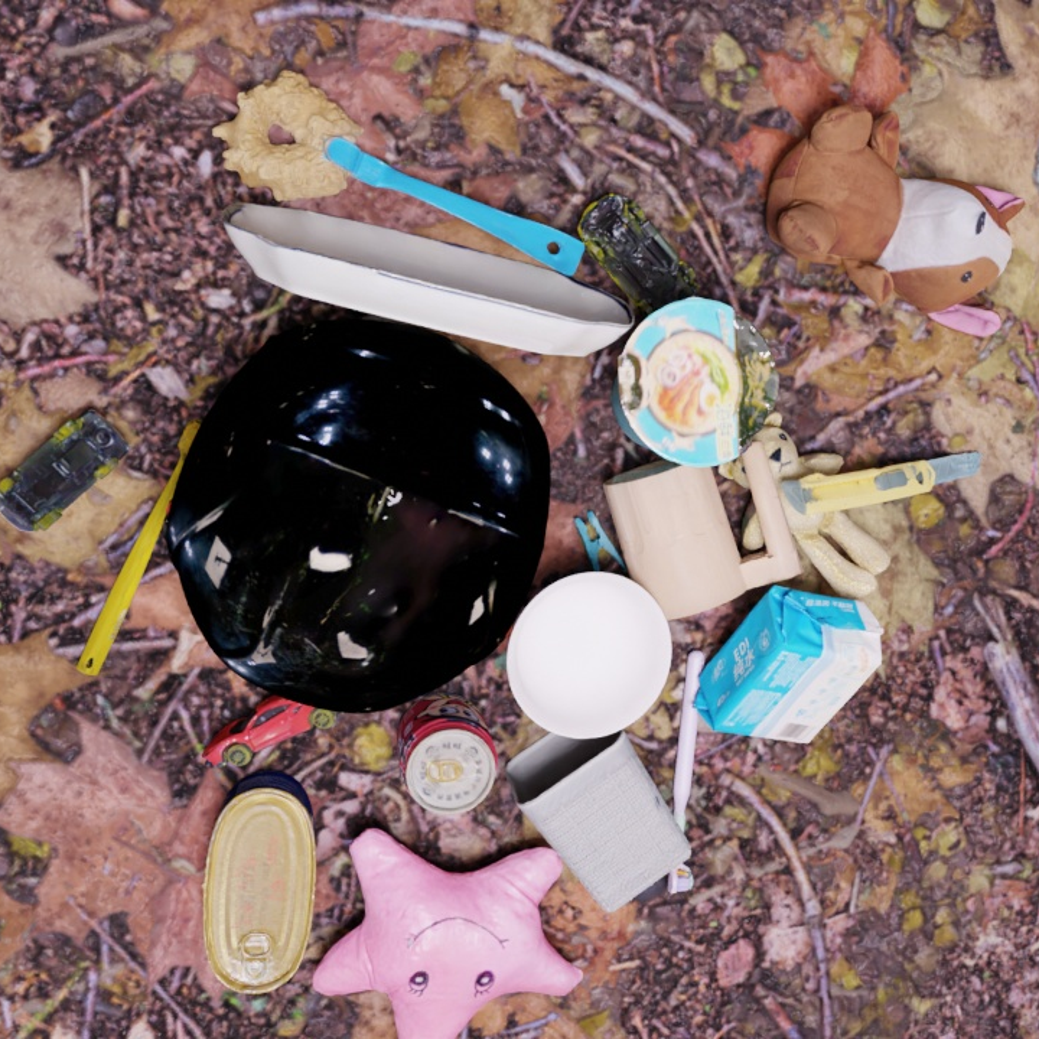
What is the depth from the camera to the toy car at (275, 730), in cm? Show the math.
Edge pixels: (204, 759), (311, 706)
Real span across the line of sight ≈ 8.4 cm
Span in pixels = √((311 − 204)² + (759 − 706)²) = 119 px
Focal length ≈ 1320 px
Distance = focal length × real span ÷ span in pixels = 1320 × 8.4 ÷ 119 = 93.2 cm
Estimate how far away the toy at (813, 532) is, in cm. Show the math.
Edge pixels: (727, 463), (884, 572)
Real span across the line of sight ≈ 14.4 cm
Span in pixels = √((884 − 727)² + (572 − 463)²) = 191 px
Distance = focal length × real span ÷ span in pixels = 1320 × 14.4 ÷ 191 = 99.5 cm
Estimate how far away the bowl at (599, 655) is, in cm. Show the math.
Edge pixels: (505, 654), (672, 654)
Real span across the line of sight ≈ 11.9 cm
Span in pixels = 672 − 505 = 167 px
Distance = focal length × real span ÷ span in pixels = 1320 × 11.9 ÷ 167 = 94.1 cm
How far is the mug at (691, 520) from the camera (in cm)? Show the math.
Edge pixels: (619, 547), (783, 501)
Real span across the line of sight ≈ 12.4 cm
Span in pixels = √((783 − 619)² + (547 − 501)²) = 170 px
Distance = focal length × real span ÷ span in pixels = 1320 × 12.4 ÷ 170 = 96.3 cm
